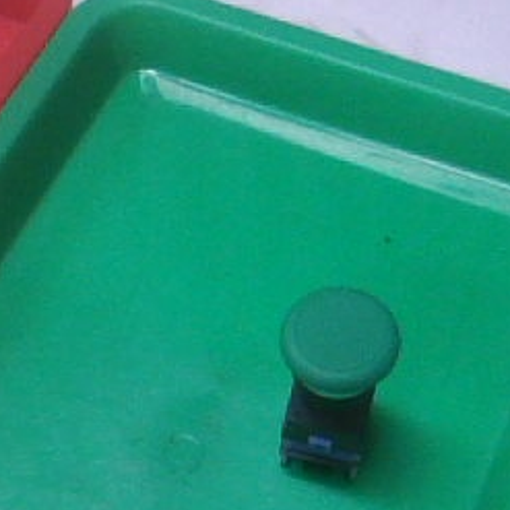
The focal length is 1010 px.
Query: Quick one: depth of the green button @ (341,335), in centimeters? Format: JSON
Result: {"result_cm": 31.9}
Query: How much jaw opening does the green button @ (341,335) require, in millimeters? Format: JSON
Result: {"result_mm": 36}
